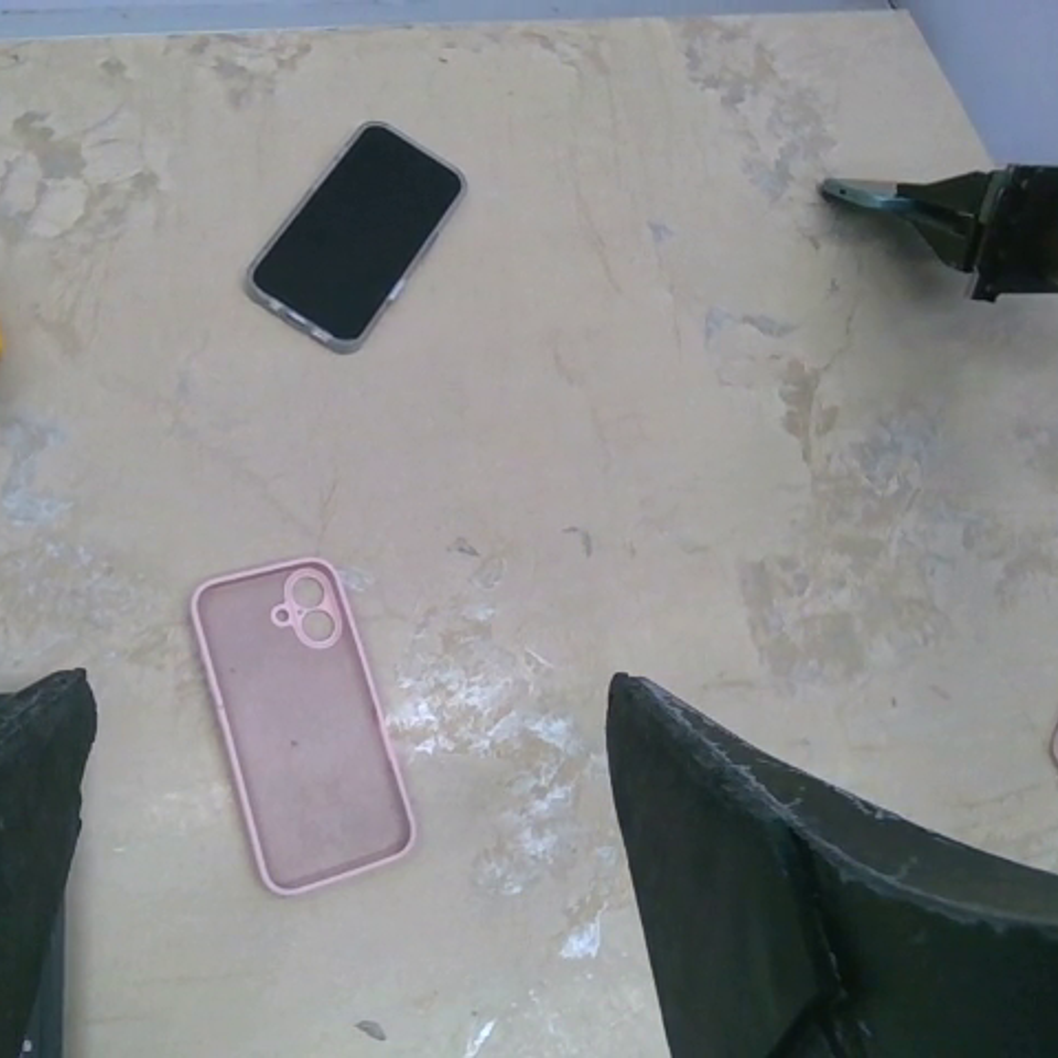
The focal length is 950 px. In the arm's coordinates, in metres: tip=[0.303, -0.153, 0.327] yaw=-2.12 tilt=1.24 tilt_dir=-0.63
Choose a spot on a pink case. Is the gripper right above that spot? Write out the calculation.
Pink case: at (329, 825)
Going straight down, the gripper lands at: (206, 840)
Gap right in the image ≈ 0.056 m
Gap up in the image ≈ 0.008 m
Image right, in the arm's axes = (cos(yaw), sin(yaw)) = (cos(-2.12), sin(-2.12)) = (-0.522, -0.853)
Image up, in the arm's axes = (-sin(yaw), cos(yaw)) = (0.853, -0.522)
Move = gap right × image right + gap up × image up = 0.056 × (-0.522, -0.853) + 0.008 × (0.853, -0.522) = (-0.022, -0.052) m
Goal = tip + move = (0.303, -0.153) + (-0.022, -0.052) = (0.281, -0.205) m
Length of the move = √((-0.022)² + (-0.052)²) = 0.056 m
Lined up (within 0.02 m)? 0.056 ≥ 0.02, so no
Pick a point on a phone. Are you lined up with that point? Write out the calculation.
Phone: at (329, 270)
Going straight down, the gripper lands at: (206, 840)
Gap right in the image ≈ 0.042 m
Gap up in the image ≈ 0.307 m
Image right, in the arm's axes = (cos(yaw), sin(yaw)) = (cos(-2.12), sin(-2.12)) = (-0.522, -0.853)
Image up, in the arm's axes = (-sin(yaw), cos(yaw)) = (0.853, -0.522)
Move = gap right × image right + gap up × image up = 0.042 × (-0.522, -0.853) + 0.307 × (0.853, -0.522) = (0.240, -0.196) m
Goal = tip + move = (0.303, -0.153) + (0.240, -0.196) = (0.543, -0.349) m
Length of the move = √(0.240² + (-0.196)²) = 0.310 m
Lined up (within 0.02 m)? 0.310 ≥ 0.02, so no
